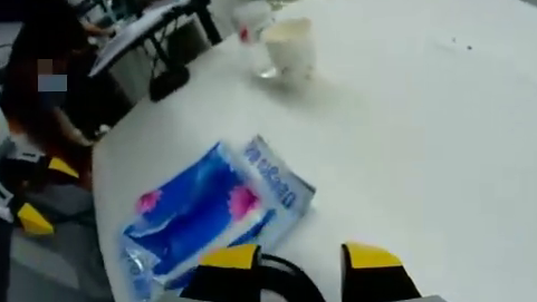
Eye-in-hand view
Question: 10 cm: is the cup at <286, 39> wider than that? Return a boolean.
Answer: false

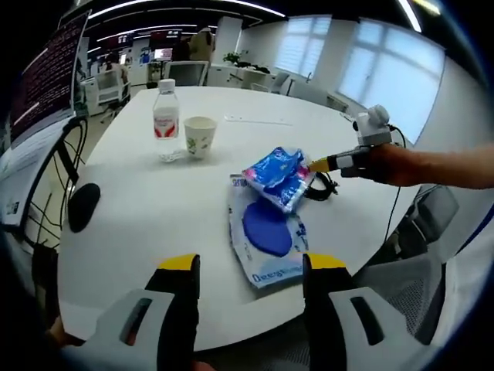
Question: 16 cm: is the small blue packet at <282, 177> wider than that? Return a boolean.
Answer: false

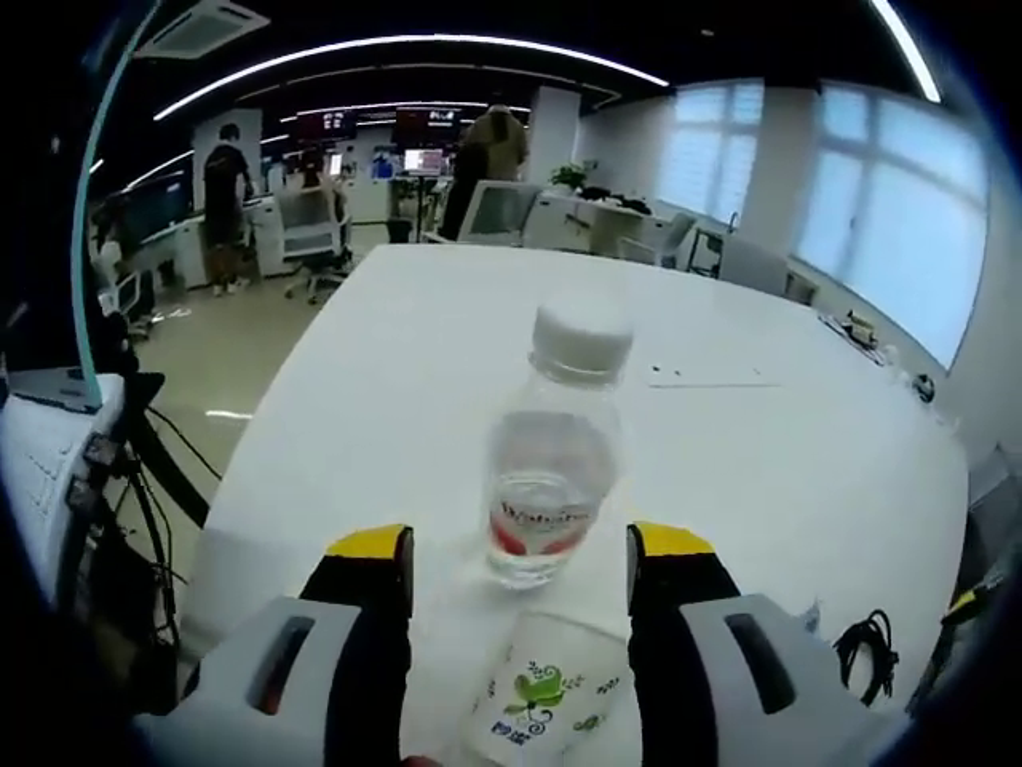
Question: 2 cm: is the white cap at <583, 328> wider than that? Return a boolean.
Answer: true

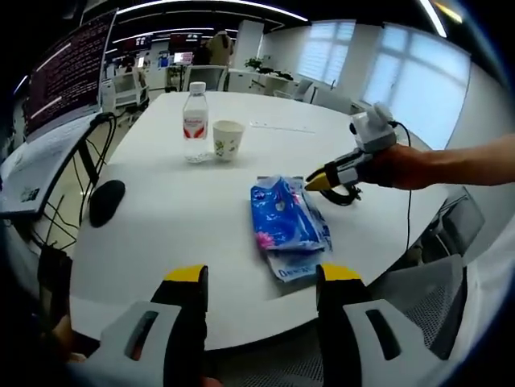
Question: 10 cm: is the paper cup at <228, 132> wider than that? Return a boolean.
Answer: false

